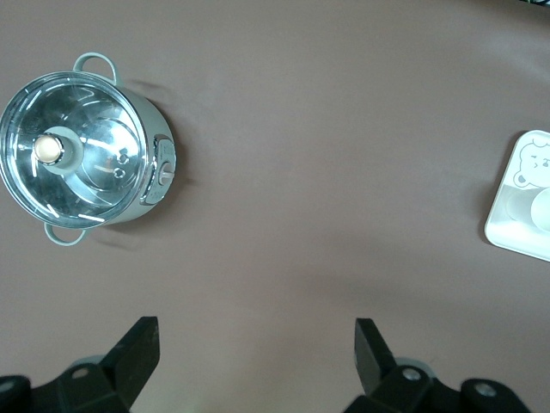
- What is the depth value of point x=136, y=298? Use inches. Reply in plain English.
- The depth of point x=136, y=298 is 26.6 in.
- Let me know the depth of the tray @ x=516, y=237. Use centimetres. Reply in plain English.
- The distance between the lens and the tray @ x=516, y=237 is 61.6 cm.
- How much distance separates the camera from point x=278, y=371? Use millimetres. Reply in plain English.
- Measured from the camera, point x=278, y=371 is 676 mm away.
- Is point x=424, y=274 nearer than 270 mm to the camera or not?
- No
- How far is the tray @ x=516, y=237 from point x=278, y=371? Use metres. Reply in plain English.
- Taking depth into account, the tray @ x=516, y=237 and point x=278, y=371 are 0.527 m apart.
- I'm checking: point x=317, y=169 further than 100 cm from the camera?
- No
